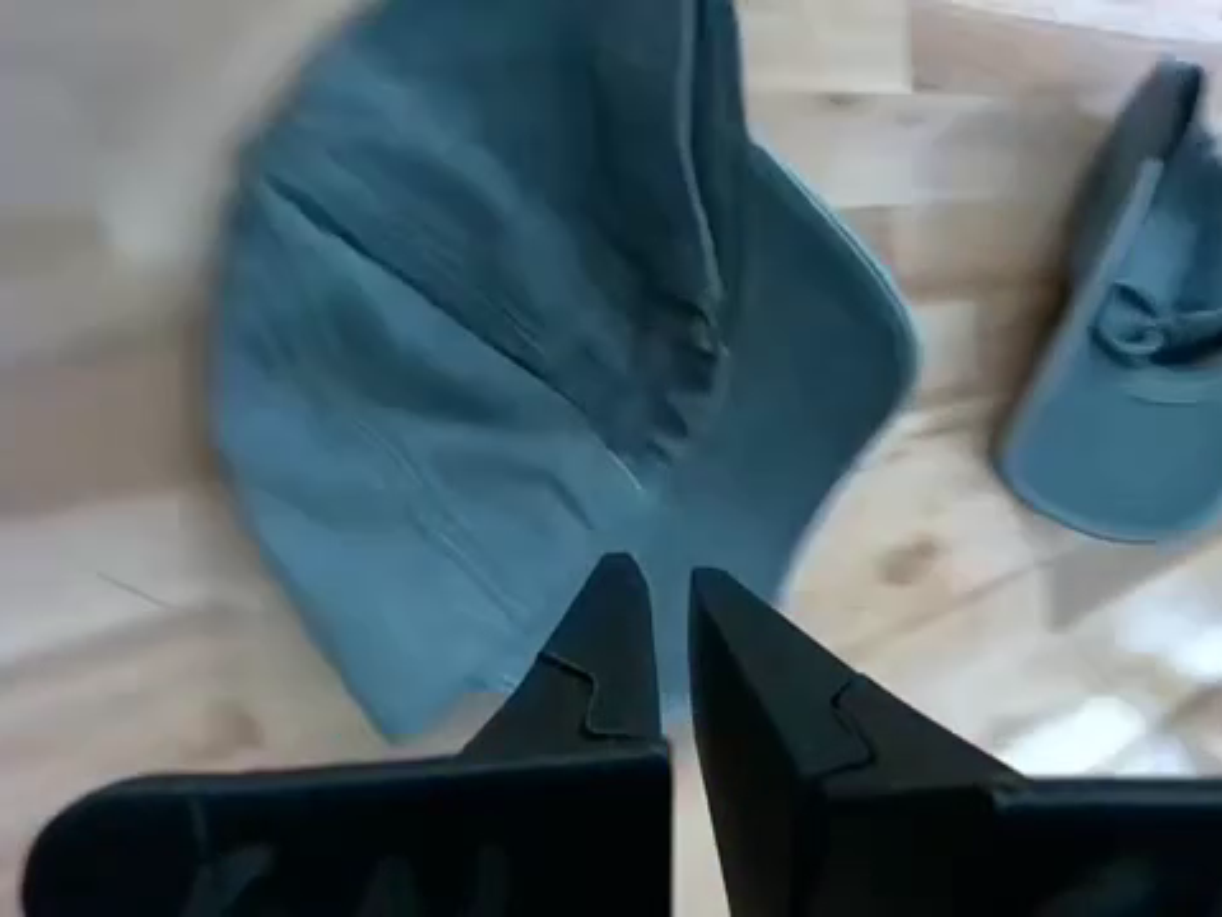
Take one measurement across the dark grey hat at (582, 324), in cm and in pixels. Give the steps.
Physical size ≈ 18.9 cm
Edge pixels: (248, 520), (809, 193)
Size in the image = √((809 - 248)² + (520 - 193)²) = 649 px
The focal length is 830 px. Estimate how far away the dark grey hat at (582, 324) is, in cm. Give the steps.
Distance = focal length · physical size / size in the image = 830 · 18.9 / 649 = 24.2 cm
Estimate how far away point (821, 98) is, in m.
0.329
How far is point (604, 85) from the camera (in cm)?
23.8
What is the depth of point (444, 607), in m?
0.242
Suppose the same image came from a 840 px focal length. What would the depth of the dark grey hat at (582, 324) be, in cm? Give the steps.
Distance = focal length · physical size / size in the image = 840 · 18.9 / 649 = 24.5 cm
